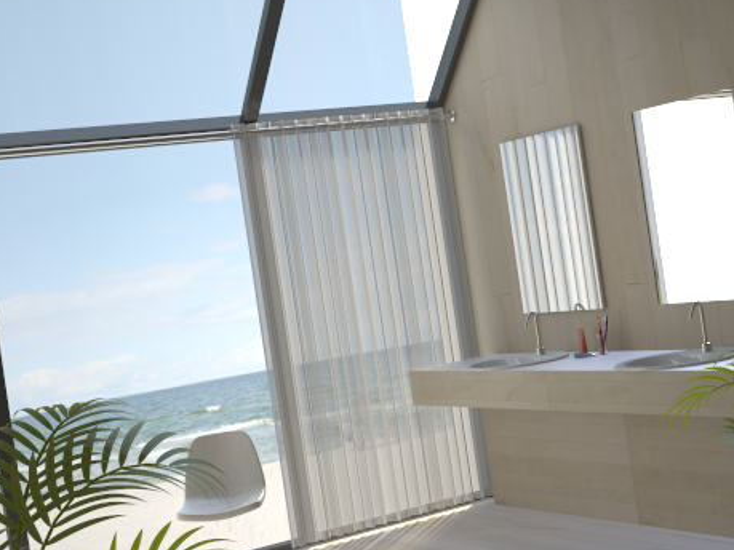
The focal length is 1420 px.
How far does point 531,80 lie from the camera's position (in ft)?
22.4

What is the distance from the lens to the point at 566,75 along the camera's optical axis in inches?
259

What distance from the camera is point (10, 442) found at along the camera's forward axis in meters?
6.47

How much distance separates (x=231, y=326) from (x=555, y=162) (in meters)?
10.9

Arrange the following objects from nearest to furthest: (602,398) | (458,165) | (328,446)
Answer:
(602,398) < (328,446) < (458,165)

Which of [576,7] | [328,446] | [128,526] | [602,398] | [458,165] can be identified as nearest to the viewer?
[602,398]

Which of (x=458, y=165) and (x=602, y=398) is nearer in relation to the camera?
(x=602, y=398)

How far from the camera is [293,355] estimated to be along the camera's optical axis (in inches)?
277

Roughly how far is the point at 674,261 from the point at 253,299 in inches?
455

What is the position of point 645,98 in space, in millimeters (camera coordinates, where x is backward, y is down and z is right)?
(-6113, -775, 1219)

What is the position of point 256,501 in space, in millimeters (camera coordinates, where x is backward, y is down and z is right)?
(-6226, 979, -471)

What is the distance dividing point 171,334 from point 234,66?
3.32m

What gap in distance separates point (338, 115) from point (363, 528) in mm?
2095

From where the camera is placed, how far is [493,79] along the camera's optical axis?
713 cm

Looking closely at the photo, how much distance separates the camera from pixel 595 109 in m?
6.43

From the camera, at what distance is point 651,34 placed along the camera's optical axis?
6.02 m

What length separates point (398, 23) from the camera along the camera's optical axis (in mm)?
17656

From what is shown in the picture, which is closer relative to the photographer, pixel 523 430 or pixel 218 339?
pixel 523 430

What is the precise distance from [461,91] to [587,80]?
3.57 feet

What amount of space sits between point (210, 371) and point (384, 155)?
10.2m

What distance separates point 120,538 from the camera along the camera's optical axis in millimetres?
16898

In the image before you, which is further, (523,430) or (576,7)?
(523,430)

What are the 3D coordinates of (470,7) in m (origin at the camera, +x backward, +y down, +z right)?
(-7.16, -1.36, 0.53)
